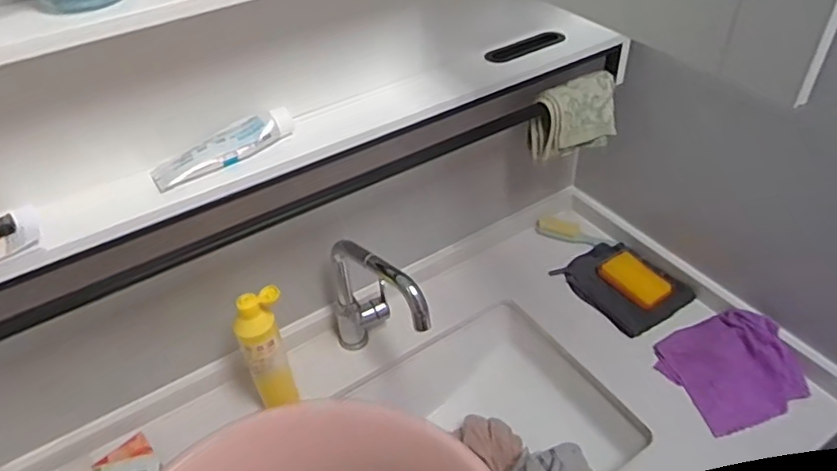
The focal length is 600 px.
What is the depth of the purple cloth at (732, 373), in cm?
88.8
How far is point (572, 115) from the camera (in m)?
0.888
